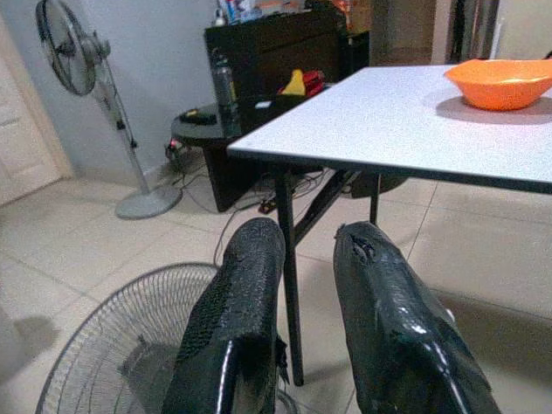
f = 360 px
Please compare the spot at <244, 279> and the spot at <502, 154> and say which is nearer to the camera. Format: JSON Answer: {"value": "spot at <244, 279>"}
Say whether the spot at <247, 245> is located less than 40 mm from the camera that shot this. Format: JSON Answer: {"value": false}
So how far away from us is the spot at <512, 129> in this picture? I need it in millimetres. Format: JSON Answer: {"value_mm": 495}
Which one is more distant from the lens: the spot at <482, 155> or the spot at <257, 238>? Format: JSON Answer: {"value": "spot at <482, 155>"}
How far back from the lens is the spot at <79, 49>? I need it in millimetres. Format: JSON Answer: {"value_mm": 1371}
